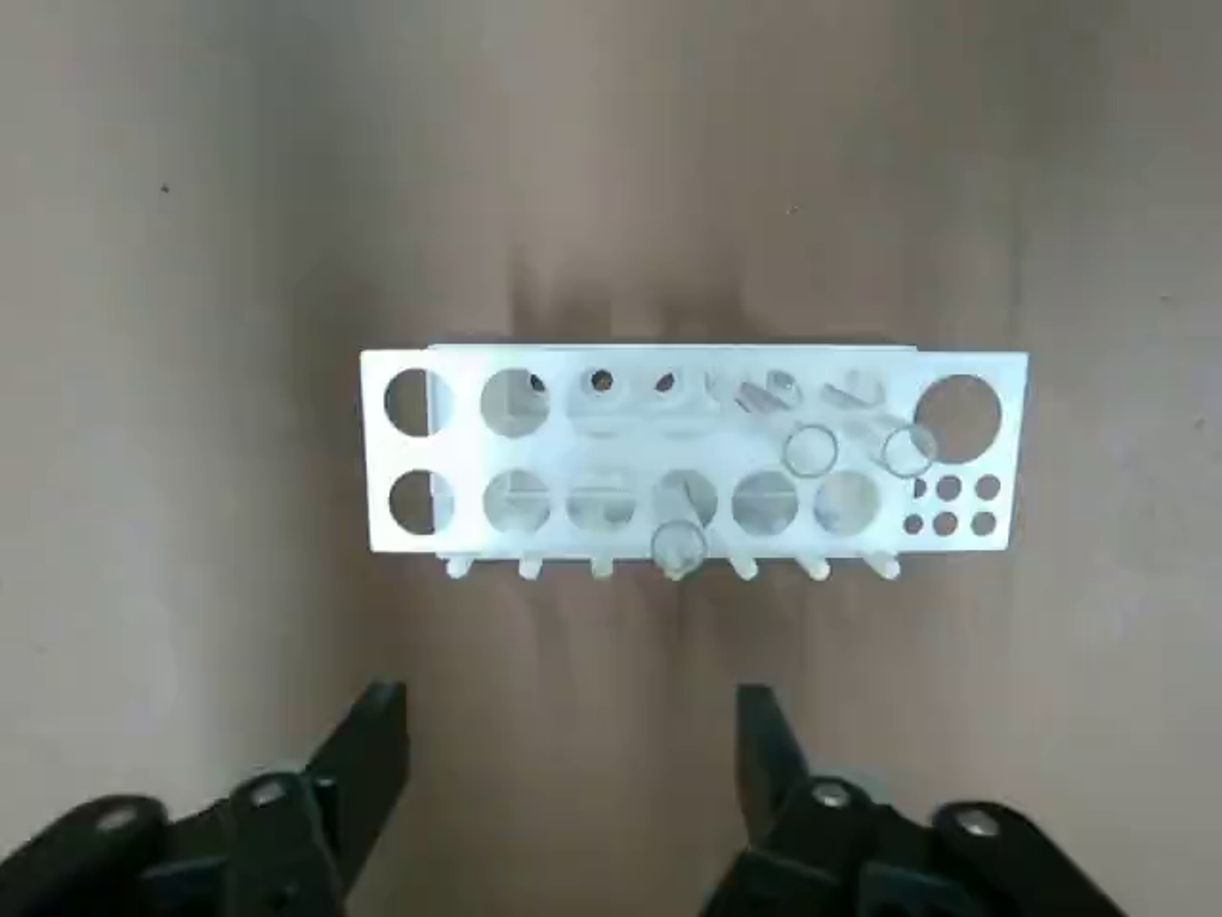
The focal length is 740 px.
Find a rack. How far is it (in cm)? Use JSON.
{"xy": [718, 449], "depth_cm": 24.8}
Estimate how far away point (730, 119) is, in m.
0.318
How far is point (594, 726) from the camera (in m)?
0.372
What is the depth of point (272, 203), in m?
0.323
